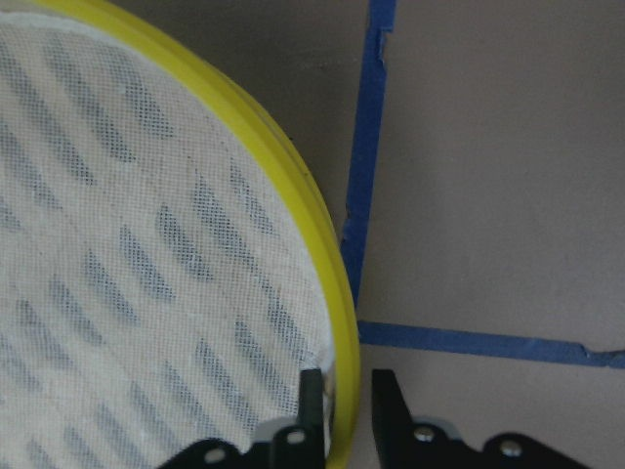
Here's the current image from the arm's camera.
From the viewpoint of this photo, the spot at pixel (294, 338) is 0.160 m away.
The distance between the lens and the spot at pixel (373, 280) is 0.186 m.
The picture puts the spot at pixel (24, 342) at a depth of 0.178 m.
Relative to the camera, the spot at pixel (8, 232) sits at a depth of 0.171 m.
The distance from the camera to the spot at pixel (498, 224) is 0.182 m.
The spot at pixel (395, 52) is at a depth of 0.170 m.
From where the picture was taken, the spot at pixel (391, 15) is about 0.167 m away.
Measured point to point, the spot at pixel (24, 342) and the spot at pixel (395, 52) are 0.182 m apart.
